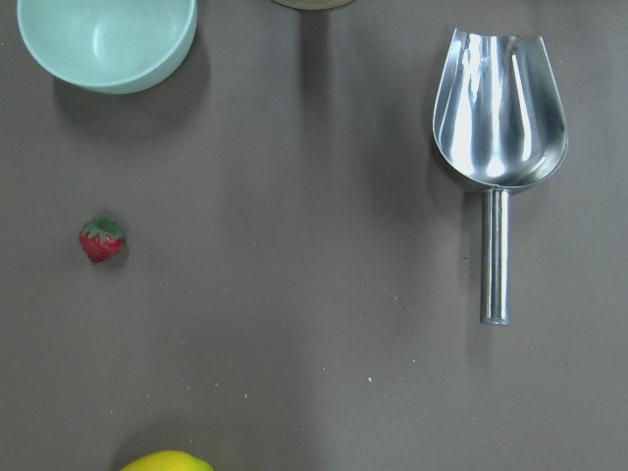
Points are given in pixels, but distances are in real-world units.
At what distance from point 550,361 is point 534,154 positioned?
158 millimetres

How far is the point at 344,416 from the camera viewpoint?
0.348 metres

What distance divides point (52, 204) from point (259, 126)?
0.184 m

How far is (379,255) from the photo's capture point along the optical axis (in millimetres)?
361

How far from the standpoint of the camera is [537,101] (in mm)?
344

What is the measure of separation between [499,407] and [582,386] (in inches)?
2.54

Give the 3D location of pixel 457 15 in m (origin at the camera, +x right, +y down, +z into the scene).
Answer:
(0.120, -0.184, 0.380)

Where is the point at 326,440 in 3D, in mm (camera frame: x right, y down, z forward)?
(8, 158, 347)

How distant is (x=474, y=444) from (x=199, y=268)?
0.251 m

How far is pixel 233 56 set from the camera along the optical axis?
1.262 ft

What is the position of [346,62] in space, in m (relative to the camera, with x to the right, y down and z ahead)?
(0.026, -0.144, 0.380)

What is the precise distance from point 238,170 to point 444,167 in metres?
0.163

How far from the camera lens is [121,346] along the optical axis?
361 mm

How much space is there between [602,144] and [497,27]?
0.129m

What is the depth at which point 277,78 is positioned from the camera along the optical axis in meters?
0.381

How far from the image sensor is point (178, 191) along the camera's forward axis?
1.225ft

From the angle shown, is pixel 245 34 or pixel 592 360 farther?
pixel 245 34

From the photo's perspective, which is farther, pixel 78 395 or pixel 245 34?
pixel 245 34

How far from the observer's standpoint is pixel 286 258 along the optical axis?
36.4cm

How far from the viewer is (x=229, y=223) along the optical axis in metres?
0.369
